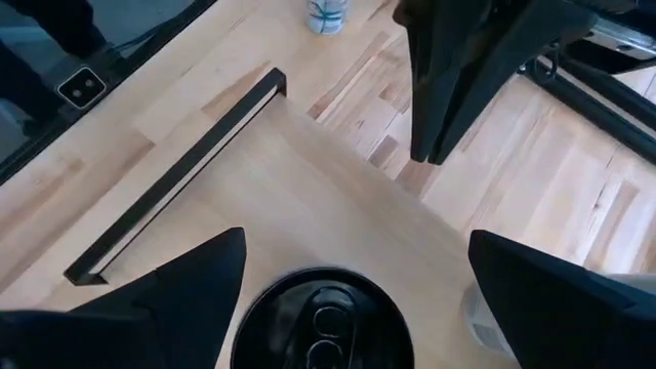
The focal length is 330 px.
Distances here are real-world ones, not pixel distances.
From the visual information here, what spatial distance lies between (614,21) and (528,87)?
402 mm

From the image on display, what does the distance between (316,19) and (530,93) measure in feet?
1.101

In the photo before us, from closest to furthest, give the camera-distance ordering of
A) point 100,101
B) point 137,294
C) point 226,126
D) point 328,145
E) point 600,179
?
point 137,294 < point 226,126 < point 328,145 < point 100,101 < point 600,179

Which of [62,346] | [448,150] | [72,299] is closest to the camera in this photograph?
[62,346]

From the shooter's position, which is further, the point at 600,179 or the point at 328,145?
the point at 600,179

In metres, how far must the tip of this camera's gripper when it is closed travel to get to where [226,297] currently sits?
0.046

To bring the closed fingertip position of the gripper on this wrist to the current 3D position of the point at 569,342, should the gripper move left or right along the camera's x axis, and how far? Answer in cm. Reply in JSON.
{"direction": "right", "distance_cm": 3.8}

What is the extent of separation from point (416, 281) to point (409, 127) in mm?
255

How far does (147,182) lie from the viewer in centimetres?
39.8

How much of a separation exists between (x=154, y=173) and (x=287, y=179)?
22.4cm

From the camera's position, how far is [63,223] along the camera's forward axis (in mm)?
374

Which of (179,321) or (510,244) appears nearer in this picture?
(179,321)

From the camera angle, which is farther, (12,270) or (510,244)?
(12,270)

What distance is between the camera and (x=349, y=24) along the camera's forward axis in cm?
49.5

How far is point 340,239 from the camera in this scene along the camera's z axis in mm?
263

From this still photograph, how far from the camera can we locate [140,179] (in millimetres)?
398

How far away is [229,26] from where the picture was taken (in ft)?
1.539

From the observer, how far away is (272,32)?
47.5cm

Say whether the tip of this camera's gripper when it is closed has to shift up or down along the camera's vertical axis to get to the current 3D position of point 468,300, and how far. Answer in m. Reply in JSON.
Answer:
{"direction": "down", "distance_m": 0.070}

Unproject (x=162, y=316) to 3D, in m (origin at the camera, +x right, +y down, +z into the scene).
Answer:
(-0.032, 0.025, 0.061)

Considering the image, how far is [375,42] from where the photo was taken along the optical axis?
0.491 metres

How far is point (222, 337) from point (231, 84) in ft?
1.352

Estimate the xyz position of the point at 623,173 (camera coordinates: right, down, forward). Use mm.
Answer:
(420, -15, 478)

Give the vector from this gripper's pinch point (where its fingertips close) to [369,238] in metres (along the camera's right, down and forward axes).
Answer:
(0.017, 0.025, 0.157)

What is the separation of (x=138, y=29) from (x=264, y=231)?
1.222ft

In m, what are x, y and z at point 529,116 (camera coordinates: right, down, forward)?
(0.287, -0.100, 0.487)

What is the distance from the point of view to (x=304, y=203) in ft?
0.877
